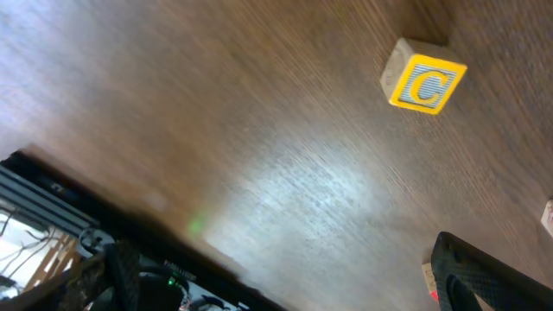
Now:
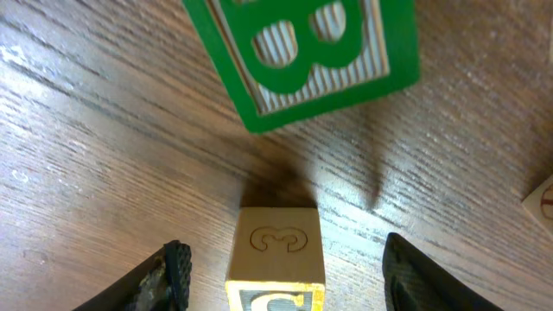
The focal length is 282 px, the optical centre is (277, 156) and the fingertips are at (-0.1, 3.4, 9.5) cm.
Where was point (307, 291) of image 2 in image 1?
[453, 72]
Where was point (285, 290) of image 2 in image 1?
[441, 69]
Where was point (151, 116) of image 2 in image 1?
out of view
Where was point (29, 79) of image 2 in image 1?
out of view
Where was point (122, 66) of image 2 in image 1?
out of view
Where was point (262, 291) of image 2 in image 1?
[427, 69]
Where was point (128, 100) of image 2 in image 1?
out of view
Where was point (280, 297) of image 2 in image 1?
[434, 75]
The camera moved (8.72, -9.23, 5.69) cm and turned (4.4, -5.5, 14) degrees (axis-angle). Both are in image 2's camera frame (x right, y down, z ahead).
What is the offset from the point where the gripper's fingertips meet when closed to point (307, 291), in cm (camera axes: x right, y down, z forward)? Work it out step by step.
Same point in image 1: (453, 72)
Lens distortion: small
Without the rotation = (453, 72) rotated by (-4.4, 5.5, -14) degrees = (463, 46)
Shift in y = 46 - 291 = -245 px
Pixels from centre = 46 - 156 = -110 px
Depth = (focal length × move down - pixels from centre × move ahead) / shift = (282 × (-9.23) - (-110) × 5.69) / (-245) = (-2602.86 - (-625.9)) / (-245) = -1976.96 / (-245) = 8.1 cm
Right of the camera = (x - centre x) × depth / focal length = (307 - 277) × 8.1 / 282 = 0.9 cm
Down from the camera = (y - centre y) × depth / focal length = (291 - 156) × 8.1 / 282 = 3.9 cm
Offset = (right, down, depth) - fingertips = (0.9, 3.9, 8.1) - (-0.1, 3.4, 9.5) = (1.0, 0.5, -1.4) cm
Between the fingers? yes
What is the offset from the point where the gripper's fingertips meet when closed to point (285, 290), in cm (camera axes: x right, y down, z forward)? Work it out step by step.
Same point in image 1: (441, 69)
Lens distortion: small
Without the rotation = (441, 69) rotated by (-4.4, 5.5, -14) degrees = (449, 46)
Shift in y = 46 - 290 = -244 px
Pixels from centre = 46 - 156 = -110 px
Depth = (focal length × move down - pixels from centre × move ahead) / shift = (282 × (-9.23) - (-110) × 5.69) / (-244) = (-2602.86 - (-625.9)) / (-244) = -1976.96 / (-244) = 8.1 cm
Right of the camera = (x - centre x) × depth / focal length = (285 - 277) × 8.1 / 282 = 0.2 cm
Down from the camera = (y - centre y) × depth / focal length = (290 - 156) × 8.1 / 282 = 3.8 cm
Offset = (right, down, depth) - fingertips = (0.2, 3.8, 8.1) - (-0.1, 3.4, 9.5) = (0.3, 0.4, -1.4) cm
Between the fingers? yes
